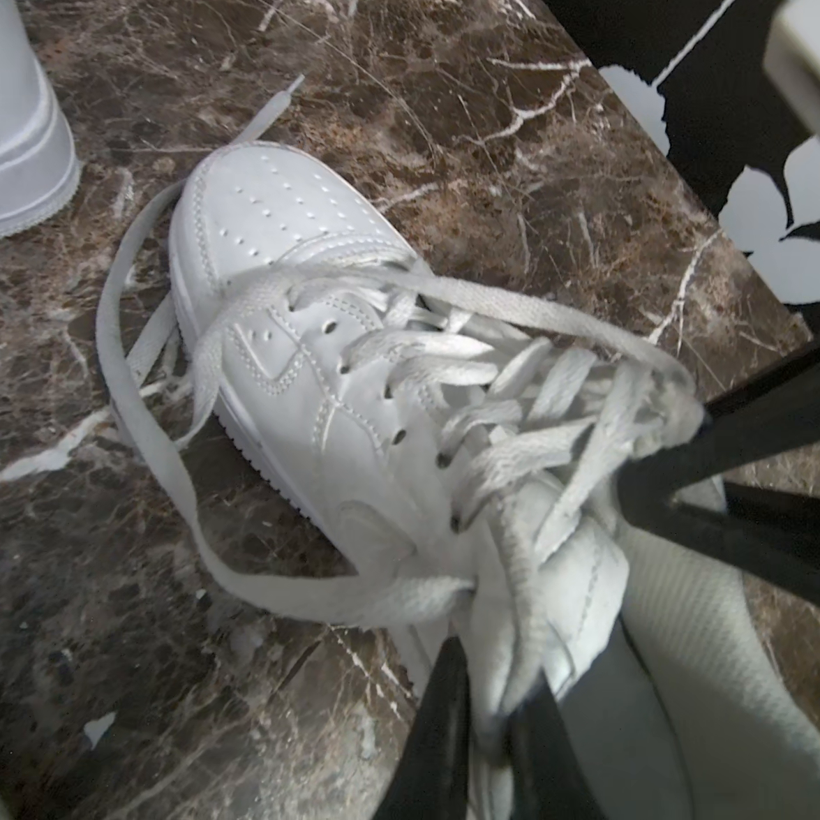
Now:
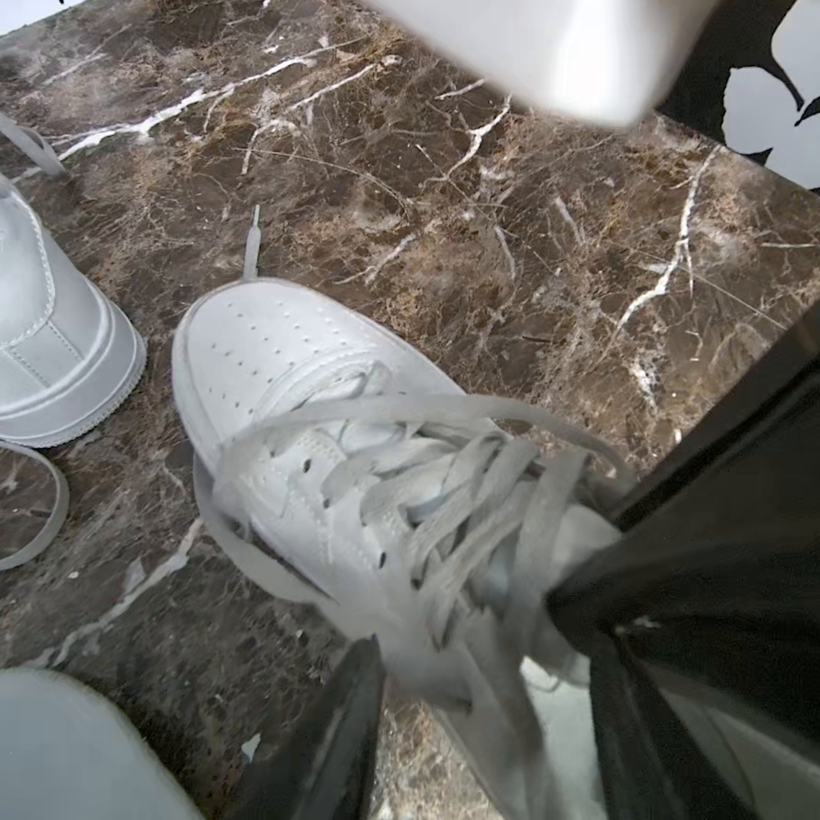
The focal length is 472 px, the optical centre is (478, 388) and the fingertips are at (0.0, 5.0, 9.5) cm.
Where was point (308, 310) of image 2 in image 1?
[346, 196]
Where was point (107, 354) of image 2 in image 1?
[31, 157]
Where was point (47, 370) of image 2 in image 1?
out of view
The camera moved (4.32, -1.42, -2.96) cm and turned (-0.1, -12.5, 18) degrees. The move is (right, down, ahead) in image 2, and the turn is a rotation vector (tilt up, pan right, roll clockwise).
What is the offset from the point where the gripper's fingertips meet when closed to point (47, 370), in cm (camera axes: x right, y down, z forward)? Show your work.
Same point in image 1: out of view, so can't triangulate
Depth ≈ 18.9 cm
Right of the camera = (x - centre x) * depth / focal length = (47 - 478) * 18.9 / 472 = -17.3 cm
Down from the camera = (y - centre y) * depth / focal length = (370 - 388) * 18.9 / 472 = -0.7 cm
From the fingertips = (right, down, depth) - fingertips = (-17.3, -0.7, 18.9) - (0.0, 5.0, 9.5) = (-17.3, -5.7, 9.4) cm
Between the fingers? no
